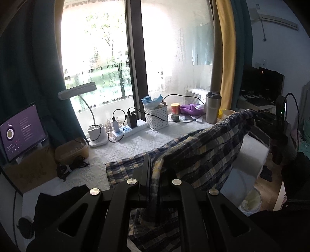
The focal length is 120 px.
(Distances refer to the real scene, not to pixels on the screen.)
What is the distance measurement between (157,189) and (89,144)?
0.56 meters

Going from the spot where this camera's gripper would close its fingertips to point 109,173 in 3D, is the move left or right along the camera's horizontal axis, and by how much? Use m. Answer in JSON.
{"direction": "left", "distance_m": 0.151}

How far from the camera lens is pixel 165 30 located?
0.51 metres

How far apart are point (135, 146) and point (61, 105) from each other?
37.1 centimetres

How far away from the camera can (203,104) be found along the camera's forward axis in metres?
0.71

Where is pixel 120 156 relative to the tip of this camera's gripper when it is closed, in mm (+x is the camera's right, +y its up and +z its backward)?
(-133, -79, -332)

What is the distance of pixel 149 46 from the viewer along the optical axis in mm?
524

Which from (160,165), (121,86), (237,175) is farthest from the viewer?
(121,86)

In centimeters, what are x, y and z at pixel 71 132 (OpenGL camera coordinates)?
(-37.8, -1.6, -45.7)

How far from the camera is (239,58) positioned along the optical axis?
2.265ft

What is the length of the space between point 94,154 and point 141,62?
50.0cm

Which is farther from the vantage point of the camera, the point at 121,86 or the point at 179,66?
the point at 179,66

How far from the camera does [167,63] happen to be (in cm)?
62.6

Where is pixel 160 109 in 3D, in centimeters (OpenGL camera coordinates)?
(3.6, 9.3, -55.9)

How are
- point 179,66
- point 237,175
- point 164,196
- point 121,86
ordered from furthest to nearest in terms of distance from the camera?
point 179,66
point 121,86
point 237,175
point 164,196

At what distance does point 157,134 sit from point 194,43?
679 mm

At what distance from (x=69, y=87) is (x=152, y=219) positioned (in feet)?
2.02

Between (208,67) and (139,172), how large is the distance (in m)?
0.99

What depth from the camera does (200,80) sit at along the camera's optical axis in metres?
0.82

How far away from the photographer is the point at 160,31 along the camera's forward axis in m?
0.50

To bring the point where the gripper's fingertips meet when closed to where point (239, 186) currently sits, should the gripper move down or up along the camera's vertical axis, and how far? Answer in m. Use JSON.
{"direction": "down", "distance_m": 0.138}

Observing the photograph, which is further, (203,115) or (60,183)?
(203,115)

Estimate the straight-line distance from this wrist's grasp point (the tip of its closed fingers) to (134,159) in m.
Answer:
0.31

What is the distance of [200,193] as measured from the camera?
69 millimetres

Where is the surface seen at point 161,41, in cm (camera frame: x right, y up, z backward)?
(4.6, 49.4, -53.8)

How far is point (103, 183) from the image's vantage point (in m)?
0.35

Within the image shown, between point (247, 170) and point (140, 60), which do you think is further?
point (140, 60)
